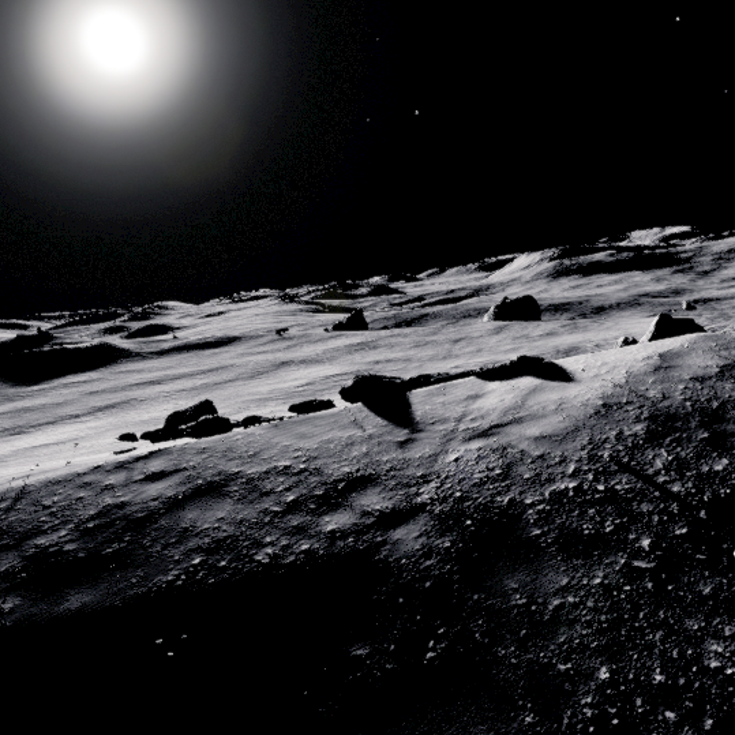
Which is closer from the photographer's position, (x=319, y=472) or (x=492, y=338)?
(x=319, y=472)

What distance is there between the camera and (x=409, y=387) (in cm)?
1038

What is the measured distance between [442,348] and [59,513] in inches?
2720

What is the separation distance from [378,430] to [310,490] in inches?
78.4

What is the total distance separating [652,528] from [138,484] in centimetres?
686

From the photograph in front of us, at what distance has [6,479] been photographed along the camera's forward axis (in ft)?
27.6

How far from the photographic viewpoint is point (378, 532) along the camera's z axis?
4921 mm

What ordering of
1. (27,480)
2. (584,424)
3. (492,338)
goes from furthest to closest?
(492,338) → (27,480) → (584,424)

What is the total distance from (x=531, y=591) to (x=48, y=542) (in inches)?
234

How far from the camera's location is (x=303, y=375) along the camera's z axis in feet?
211

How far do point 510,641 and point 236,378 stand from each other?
234 feet

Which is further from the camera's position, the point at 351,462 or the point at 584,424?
the point at 351,462

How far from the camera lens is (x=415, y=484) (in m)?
5.78

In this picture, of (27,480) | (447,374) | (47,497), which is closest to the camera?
(47,497)

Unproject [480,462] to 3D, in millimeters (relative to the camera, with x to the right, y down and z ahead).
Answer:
(1526, 1286, 5773)

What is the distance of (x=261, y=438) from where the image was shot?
799 centimetres

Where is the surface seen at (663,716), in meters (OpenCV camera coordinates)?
(1.95, 2.30, 2.74)

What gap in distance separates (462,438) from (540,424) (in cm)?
119

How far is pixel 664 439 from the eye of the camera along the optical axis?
5.25 meters

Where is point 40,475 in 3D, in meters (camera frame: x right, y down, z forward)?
(-5.69, 1.89, 7.93)

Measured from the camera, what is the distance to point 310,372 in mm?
66073

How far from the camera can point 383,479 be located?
6026mm

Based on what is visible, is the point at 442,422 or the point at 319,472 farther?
the point at 442,422
